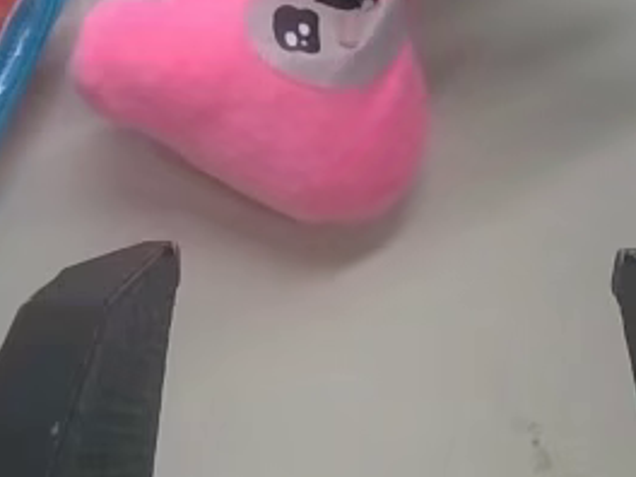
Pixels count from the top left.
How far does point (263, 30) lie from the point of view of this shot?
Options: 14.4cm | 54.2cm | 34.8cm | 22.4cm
22.4cm
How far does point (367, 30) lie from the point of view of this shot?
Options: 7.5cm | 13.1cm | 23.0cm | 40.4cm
23.0cm
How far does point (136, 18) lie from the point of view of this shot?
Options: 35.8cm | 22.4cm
22.4cm
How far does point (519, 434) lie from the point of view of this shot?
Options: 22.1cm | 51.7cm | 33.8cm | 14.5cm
22.1cm
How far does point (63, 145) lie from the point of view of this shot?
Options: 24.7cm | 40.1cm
24.7cm
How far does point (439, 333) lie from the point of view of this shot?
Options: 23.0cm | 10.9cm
23.0cm
